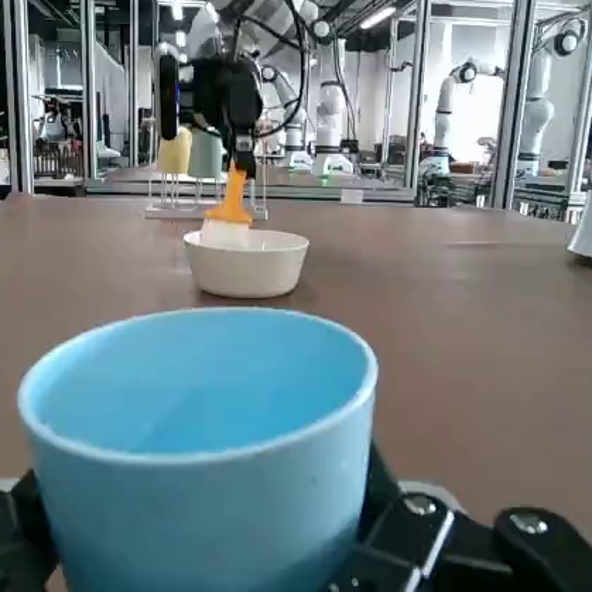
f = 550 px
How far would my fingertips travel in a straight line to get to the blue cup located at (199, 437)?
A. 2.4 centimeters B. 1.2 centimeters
B. 1.2 centimeters
